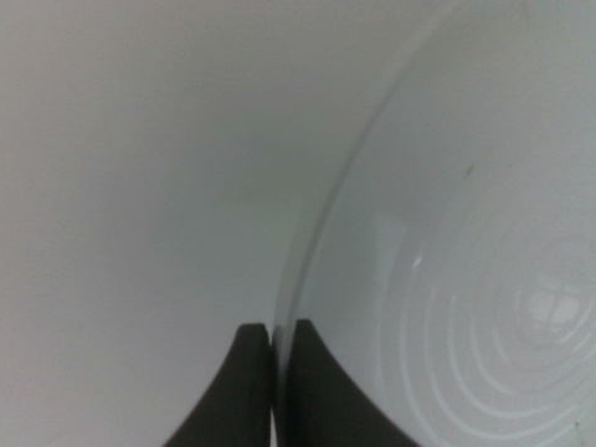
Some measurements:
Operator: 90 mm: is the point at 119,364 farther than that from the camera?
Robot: Yep.
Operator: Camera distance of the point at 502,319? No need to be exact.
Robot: About 164 mm.
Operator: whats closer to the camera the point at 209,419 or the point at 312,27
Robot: The point at 209,419.
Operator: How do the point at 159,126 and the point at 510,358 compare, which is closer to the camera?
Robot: The point at 510,358.
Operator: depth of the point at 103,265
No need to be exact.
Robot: About 218 mm.
